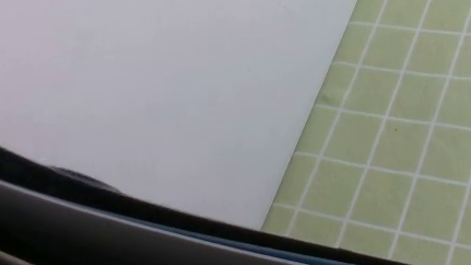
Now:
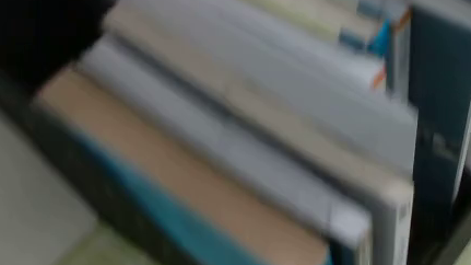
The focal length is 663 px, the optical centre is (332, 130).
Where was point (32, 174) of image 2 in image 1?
out of view
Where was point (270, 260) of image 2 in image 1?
out of view
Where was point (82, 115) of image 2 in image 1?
out of view
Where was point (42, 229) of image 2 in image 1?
out of view
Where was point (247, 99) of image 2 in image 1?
out of view
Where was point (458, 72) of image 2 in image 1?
out of view
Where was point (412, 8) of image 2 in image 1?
out of view
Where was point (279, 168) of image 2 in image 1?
out of view
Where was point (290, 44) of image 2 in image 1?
out of view
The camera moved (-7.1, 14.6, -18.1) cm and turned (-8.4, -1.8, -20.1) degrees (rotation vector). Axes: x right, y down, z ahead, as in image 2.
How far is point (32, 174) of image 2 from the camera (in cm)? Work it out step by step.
Match in image 1: out of view, so can't triangulate
Estimated depth ≈ 48.6 cm
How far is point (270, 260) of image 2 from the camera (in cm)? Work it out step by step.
Match in image 1: out of view, so can't triangulate
Estimated depth ≈ 28.6 cm
